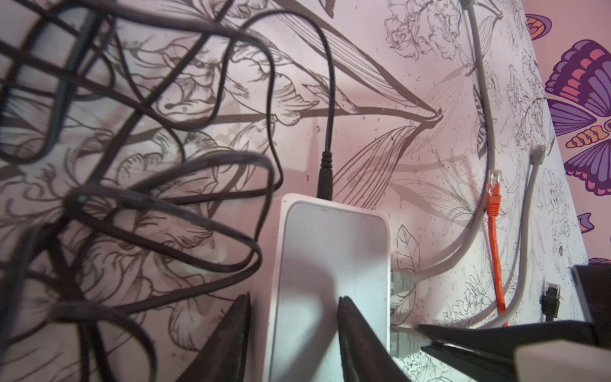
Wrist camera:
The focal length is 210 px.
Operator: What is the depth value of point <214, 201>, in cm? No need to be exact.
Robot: Its depth is about 10 cm.
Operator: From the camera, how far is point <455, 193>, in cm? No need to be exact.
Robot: Point <455, 193> sits about 21 cm away.
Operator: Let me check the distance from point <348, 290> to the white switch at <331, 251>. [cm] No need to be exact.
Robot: Just about 2 cm.
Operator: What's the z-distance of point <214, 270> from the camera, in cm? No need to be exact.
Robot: I'd estimate 9 cm.
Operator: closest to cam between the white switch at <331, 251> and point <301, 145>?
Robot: The white switch at <331, 251> is closer to the camera.
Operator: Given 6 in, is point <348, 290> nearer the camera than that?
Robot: yes
